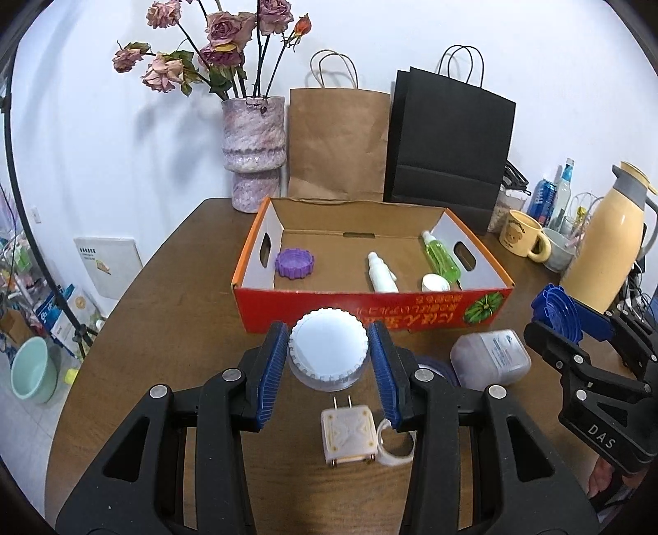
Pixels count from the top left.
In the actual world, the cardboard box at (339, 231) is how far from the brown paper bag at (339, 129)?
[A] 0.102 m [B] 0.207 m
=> B
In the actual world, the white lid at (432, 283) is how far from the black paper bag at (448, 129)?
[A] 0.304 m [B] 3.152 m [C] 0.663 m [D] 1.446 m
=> A
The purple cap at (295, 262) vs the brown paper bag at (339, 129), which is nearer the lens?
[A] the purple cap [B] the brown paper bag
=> A
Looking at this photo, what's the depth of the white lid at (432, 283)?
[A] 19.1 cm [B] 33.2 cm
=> B
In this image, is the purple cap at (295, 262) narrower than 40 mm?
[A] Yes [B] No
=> B
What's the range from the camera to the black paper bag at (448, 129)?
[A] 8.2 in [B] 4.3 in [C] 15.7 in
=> C
